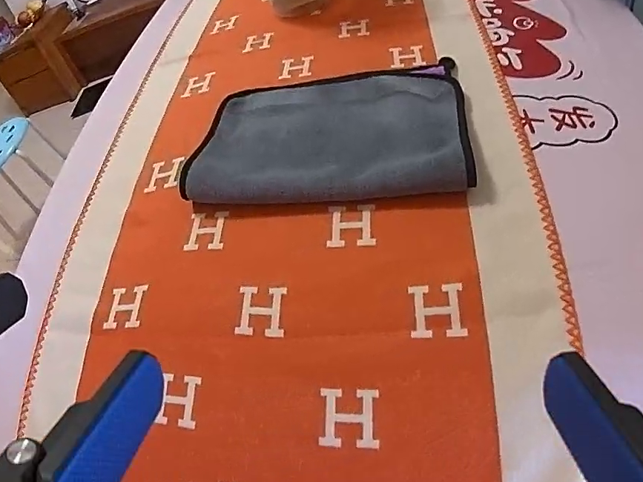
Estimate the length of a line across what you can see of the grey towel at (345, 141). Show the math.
True size ≈ 29.5 cm
Edges: (185, 165), (466, 124)
Apparent size = sqrt((466 - 185)^2 + (165 - 124)^2) = 284 px
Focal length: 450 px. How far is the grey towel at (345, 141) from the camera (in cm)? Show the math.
Depth = focal length * true size / apparent size = 450 * 29.5 / 284 = 46.7 cm
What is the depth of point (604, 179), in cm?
39.7
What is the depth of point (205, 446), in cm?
31.5
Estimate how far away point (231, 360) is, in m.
0.36
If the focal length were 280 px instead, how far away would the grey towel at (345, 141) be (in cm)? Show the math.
Depth = focal length * true size / apparent size = 280 * 29.5 / 284 = 29.1 cm
